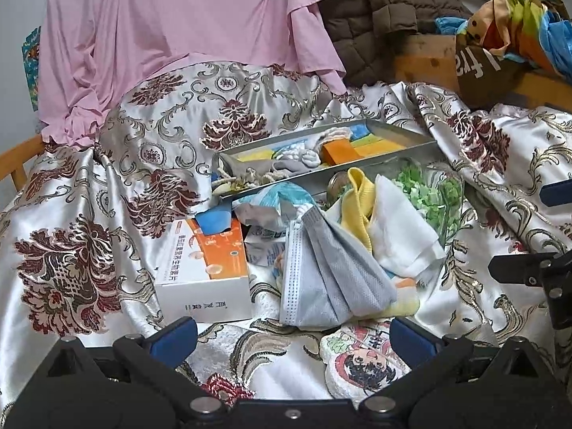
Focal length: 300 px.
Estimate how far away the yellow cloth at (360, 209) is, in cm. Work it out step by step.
Physical size ≈ 2.9 cm
Endpoints: (340, 209), (373, 210)
Apparent size = √((373 − 340)² + (210 − 209)²) = 33 px
Depth = focal length × physical size / apparent size = 300 × 2.9 / 33 = 26.4 cm
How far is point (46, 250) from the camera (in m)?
0.23
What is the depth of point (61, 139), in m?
0.60
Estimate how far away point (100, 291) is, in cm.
26.8
